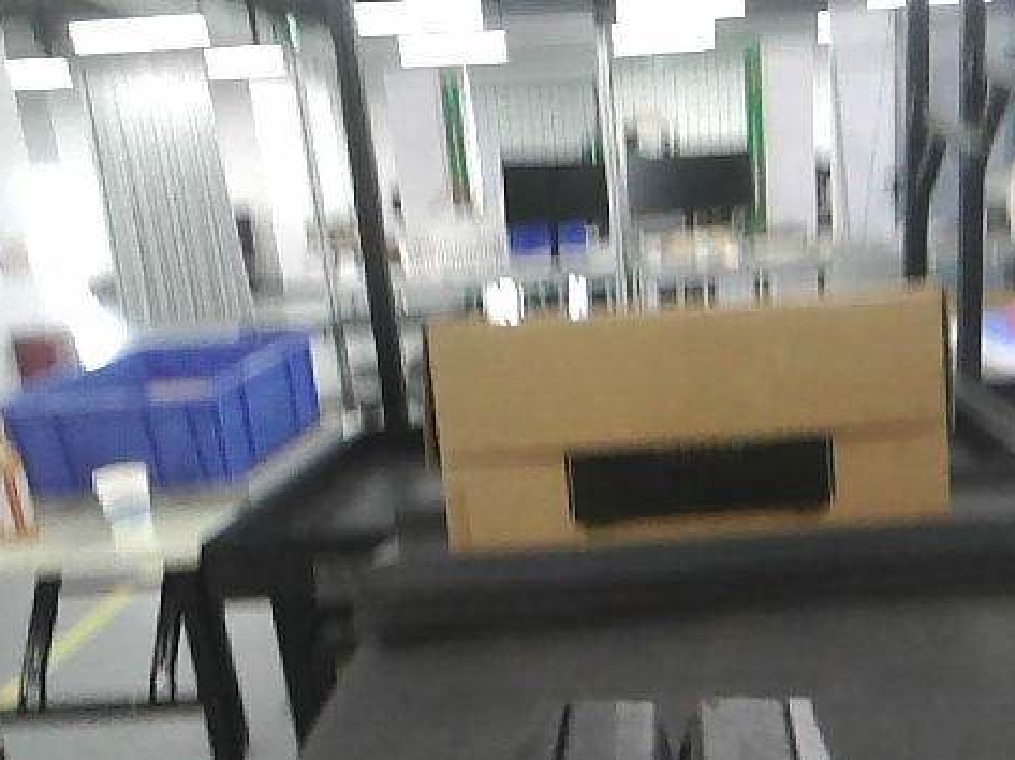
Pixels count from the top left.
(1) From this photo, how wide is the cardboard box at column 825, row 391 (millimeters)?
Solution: Close to 199 mm.
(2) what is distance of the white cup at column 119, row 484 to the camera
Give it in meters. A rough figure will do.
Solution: Looks like 1.36 m.
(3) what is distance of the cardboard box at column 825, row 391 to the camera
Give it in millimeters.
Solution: It's roughly 933 mm from the lens.
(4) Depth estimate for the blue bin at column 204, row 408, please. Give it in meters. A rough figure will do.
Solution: Maybe 1.43 m.
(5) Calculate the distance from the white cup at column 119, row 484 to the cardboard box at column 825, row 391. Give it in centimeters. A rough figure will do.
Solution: ~94 cm
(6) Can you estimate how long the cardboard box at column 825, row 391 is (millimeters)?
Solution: Roughly 447 mm.
